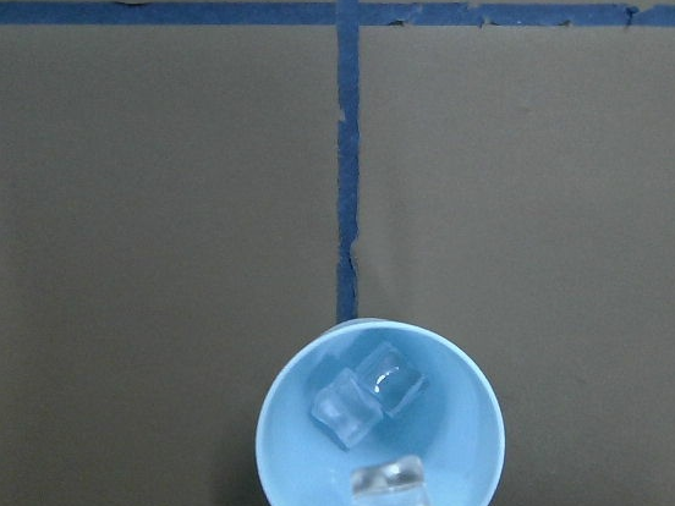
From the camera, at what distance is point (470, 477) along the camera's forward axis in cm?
18.7

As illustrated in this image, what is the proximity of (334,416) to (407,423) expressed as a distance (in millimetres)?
32

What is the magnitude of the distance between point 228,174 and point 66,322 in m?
0.098

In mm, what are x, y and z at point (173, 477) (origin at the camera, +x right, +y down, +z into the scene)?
(-74, 102, 256)

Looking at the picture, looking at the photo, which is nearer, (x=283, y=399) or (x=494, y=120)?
(x=283, y=399)

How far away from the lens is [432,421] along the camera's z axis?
0.231 meters

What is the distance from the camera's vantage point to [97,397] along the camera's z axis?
0.255 m

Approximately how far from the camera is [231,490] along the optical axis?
255mm

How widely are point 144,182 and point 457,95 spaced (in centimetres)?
14.4

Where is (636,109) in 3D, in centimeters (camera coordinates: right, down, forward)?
(13.3, -6.4, 25.0)

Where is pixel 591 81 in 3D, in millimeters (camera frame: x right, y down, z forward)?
(113, -76, 250)

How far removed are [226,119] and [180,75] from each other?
1.09 inches

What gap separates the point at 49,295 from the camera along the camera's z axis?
0.254 m

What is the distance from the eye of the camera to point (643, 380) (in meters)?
0.253

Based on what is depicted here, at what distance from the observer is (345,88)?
9.88 inches

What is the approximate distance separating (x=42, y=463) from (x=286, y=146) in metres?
0.181

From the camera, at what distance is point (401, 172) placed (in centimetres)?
25.2

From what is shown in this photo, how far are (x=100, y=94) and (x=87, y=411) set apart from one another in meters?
0.141

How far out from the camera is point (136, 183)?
9.95 inches

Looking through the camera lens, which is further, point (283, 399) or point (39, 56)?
point (39, 56)
